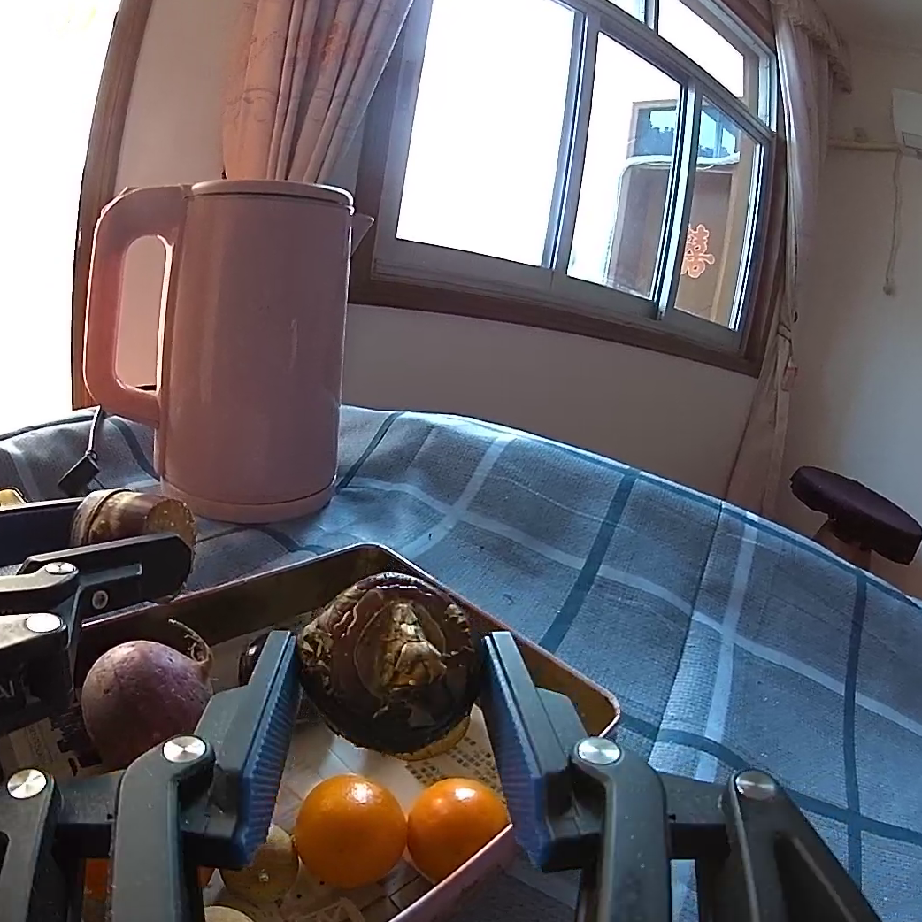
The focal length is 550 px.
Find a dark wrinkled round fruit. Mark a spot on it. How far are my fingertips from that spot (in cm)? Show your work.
Where the fingertips would meet: at (389, 654), depth ≈ 12.9 cm
Dark wrinkled round fruit: at (391, 672), depth ≈ 10.2 cm
Ahead = object depth - fingertip depth = 10.2 - 12.9 = -2.7 cm
Right of the fingertips ≈ 0.0 cm
Down from the fingertips ≈ -0.4 cm
Straight-line distance = √(ahead² + right² + down²) = √((-2.7)² + 0.0² + (-0.4)²) = 2.7 cm
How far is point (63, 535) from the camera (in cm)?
15.5
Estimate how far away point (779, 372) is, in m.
1.776
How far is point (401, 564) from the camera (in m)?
0.259
